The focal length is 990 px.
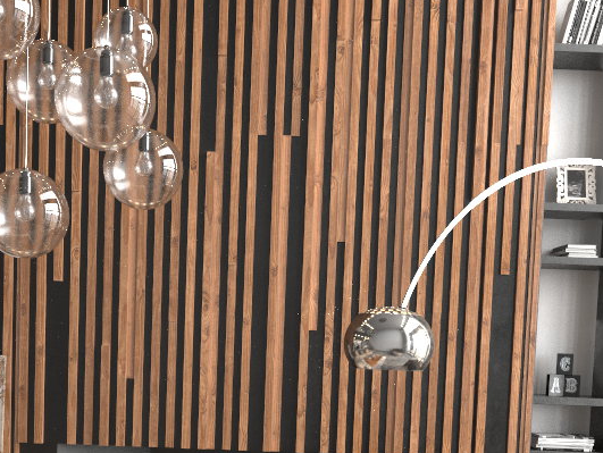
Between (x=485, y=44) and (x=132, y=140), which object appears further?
(x=485, y=44)

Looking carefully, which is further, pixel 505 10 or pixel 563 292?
pixel 563 292

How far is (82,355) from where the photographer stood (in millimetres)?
5064

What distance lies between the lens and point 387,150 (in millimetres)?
5215

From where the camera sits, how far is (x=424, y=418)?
5093 mm

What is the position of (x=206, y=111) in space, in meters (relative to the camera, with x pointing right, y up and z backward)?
(-0.49, 0.57, -5.23)

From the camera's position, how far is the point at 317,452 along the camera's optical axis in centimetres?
505

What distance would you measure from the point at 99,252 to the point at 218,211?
64 cm

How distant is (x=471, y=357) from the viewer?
16.8 ft

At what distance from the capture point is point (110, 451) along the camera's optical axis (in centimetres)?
526

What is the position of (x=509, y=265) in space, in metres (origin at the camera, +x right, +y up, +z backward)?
(1.06, -0.20, -5.18)

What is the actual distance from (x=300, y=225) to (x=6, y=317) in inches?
62.1

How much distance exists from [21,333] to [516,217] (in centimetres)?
260

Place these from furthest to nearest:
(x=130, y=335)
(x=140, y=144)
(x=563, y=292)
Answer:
1. (x=563, y=292)
2. (x=130, y=335)
3. (x=140, y=144)

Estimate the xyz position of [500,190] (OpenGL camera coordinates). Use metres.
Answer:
(1.01, 0.17, -5.24)

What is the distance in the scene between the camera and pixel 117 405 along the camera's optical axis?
5.01 metres

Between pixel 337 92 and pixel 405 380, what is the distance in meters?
1.50

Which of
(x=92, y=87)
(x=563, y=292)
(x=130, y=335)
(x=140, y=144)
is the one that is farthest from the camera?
(x=563, y=292)

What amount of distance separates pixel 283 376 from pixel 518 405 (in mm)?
1231

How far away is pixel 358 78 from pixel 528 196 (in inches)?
41.3

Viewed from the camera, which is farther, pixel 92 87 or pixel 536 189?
pixel 536 189

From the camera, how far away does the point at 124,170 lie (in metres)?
2.96

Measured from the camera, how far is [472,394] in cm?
511
